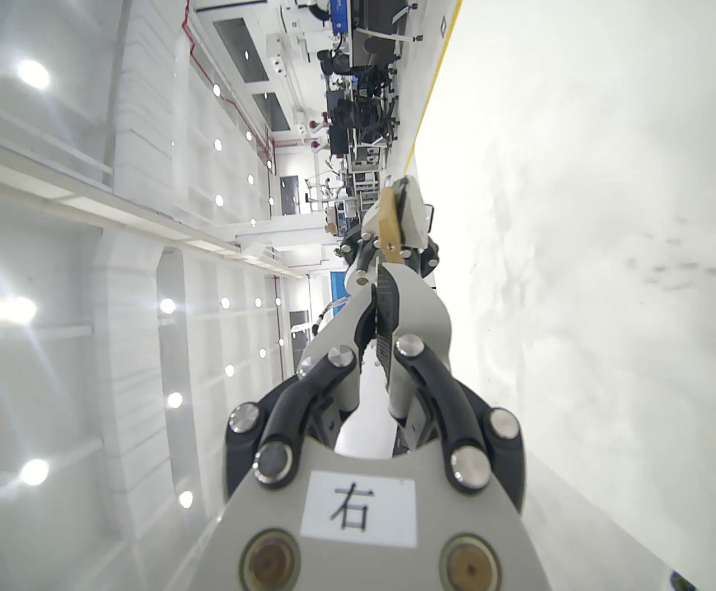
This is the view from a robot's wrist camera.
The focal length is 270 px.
From this vantage point, how far off is point 225,234? Answer in a sentence. -> Measured from the camera, point 225,234 is 15.0 ft away.
4 ft: is point 155,541 farther than that from the camera? Reply YES or NO. -> YES
Point 532,473 vs point 112,59: is the first one farther from the camera? Reply YES or NO. -> NO
Which is nearest the camera out of point 457,39 and point 124,190? Answer in a sentence. -> Weighing point 457,39 against point 124,190 for camera distance, the nearer is point 457,39.
Find the distance between point 122,179 and the camera. Answer in a sentence. -> In this image, the depth of point 122,179 is roughly 9.0 ft.
